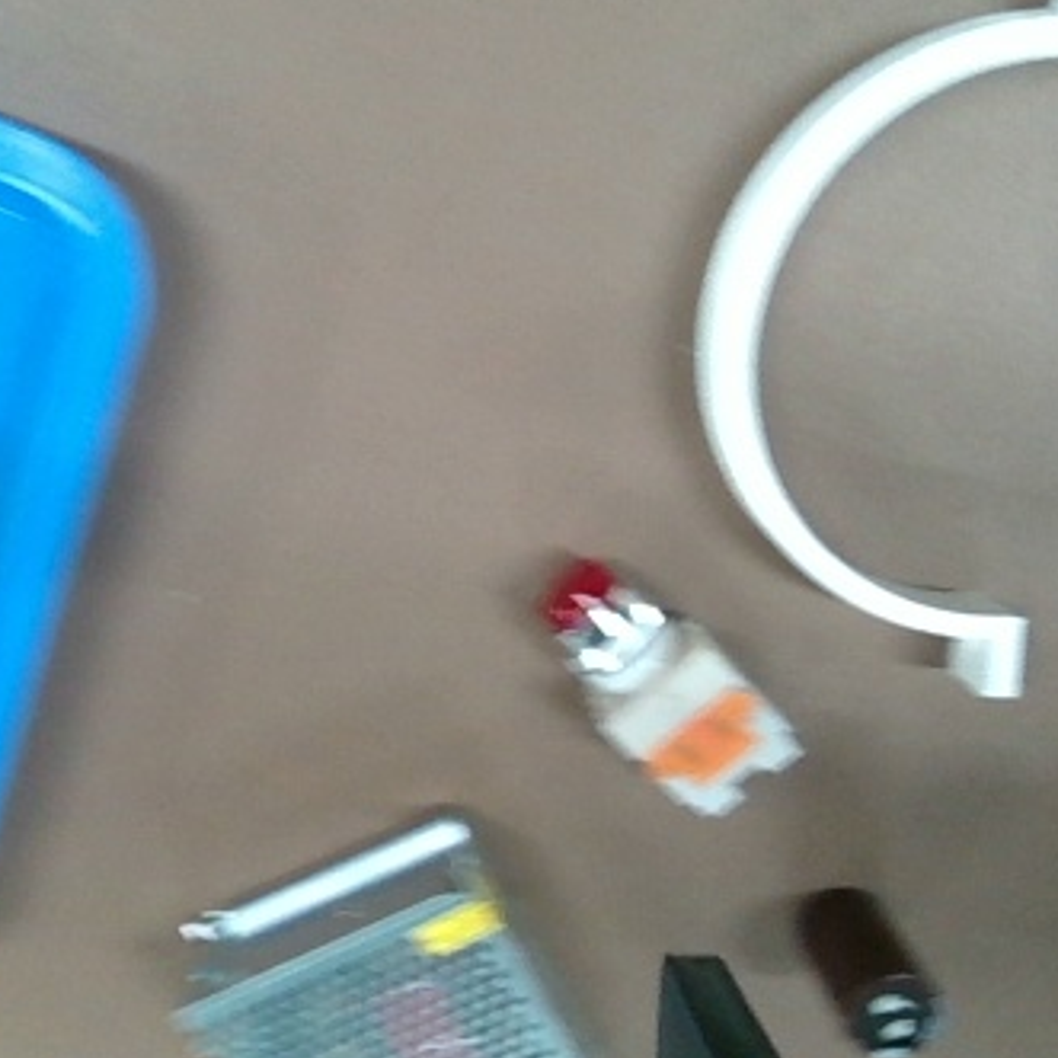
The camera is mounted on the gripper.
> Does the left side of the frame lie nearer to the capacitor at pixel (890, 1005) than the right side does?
no
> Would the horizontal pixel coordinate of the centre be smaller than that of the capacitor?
yes
